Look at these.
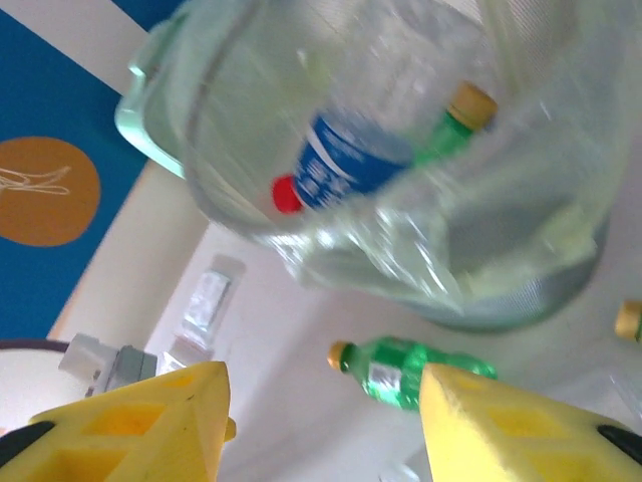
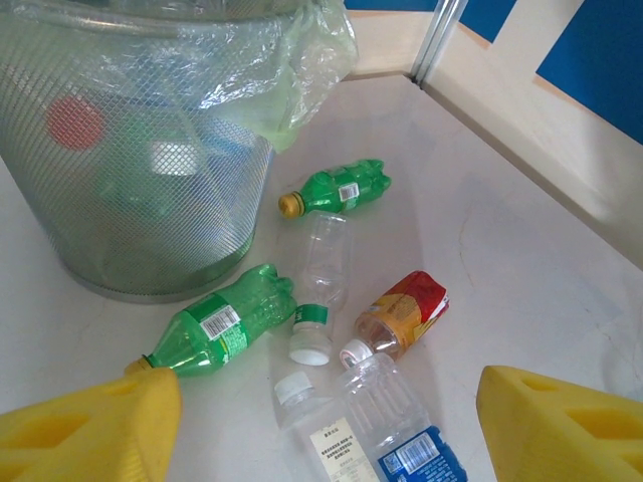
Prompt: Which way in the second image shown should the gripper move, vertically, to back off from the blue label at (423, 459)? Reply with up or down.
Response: up

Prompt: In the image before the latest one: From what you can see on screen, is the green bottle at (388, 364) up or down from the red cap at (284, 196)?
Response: down

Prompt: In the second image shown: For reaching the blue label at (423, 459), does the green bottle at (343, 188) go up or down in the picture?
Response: down

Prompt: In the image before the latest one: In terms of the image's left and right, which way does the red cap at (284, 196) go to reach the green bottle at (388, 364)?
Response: right

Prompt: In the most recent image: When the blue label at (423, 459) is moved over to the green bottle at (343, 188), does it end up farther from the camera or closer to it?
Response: farther

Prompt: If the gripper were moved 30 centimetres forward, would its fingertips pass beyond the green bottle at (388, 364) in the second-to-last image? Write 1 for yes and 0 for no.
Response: 1

